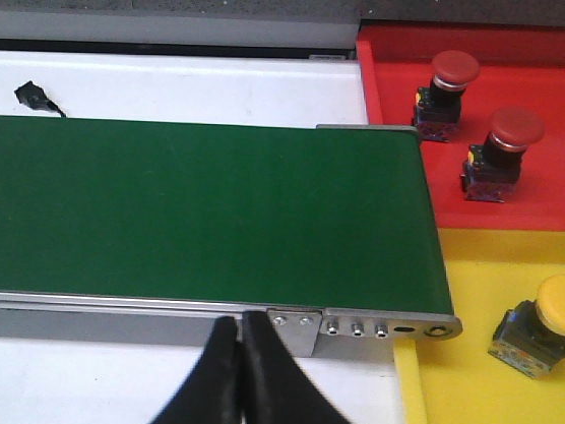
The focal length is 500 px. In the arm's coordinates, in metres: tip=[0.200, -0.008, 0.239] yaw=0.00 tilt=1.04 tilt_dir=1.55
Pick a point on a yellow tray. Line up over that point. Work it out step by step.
Yellow tray: pixel (478, 415)
Where the gripper would land: below the image
Error right in the image ~ 0.153 m
Error up in the image ~ 0.055 m
Image right, in the arm's axes = (cos(yaw), sin(yaw)) = (cos(0.00), sin(0.00)) = (1.000, 0.000)
Image up, in the arm's axes = (-sin(yaw), cos(yaw)) = (0.000, 1.000)
Move = error right * image right + error up * image up = 0.153 * (1.000, 0.000) + 0.055 * (0.000, 1.000) = (0.153, 0.055) m
Goal = tip + move = (0.200, -0.008) + (0.153, 0.055) = (0.353, 0.047) m
Length of the move = sqrt(0.153**2 + 0.055**2) = 0.163 m
Lined up before the move (within 0.02 m)? 0.163 >= 0.02, so no
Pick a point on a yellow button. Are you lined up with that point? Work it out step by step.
Yellow button: pixel (550, 299)
Where the gripper would land: below the image
Error right in the image ~ 0.177 m
Error up in the image ~ 0.094 m
Image right, in the arm's axes = (cos(yaw), sin(yaw)) = (cos(0.00), sin(0.00)) = (1.000, 0.000)
Image up, in the arm's axes = (-sin(yaw), cos(yaw)) = (0.000, 1.000)
Move = error right * image right + error up * image up = 0.177 * (1.000, 0.000) + 0.094 * (0.000, 1.000) = (0.177, 0.094) m
Goal = tip + move = (0.200, -0.008) + (0.177, 0.094) = (0.377, 0.086) m
Length of the move = sqrt(0.177**2 + 0.094**2) = 0.200 m
Lined up (within 0.02 m)? 0.200 >= 0.02, so no
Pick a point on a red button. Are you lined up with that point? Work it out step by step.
Red button: pixel (455, 67)
Where the gripper would land: below the image
Error right in the image ~ 0.177 m
Error up in the image ~ 0.301 m
Image right, in the arm's axes = (cos(yaw), sin(yaw)) = (cos(0.00), sin(0.00)) = (1.000, 0.000)
Image up, in the arm's axes = (-sin(yaw), cos(yaw)) = (0.000, 1.000)
Move = error right * image right + error up * image up = 0.177 * (1.000, 0.000) + 0.301 * (0.000, 1.000) = (0.177, 0.301) m
Goal = tip + move = (0.200, -0.008) + (0.177, 0.301) = (0.377, 0.293) m
Length of the move = sqrt(0.177**2 + 0.301**2) = 0.349 m
Lined up (within 0.02 m)? 0.349 >= 0.02, so no
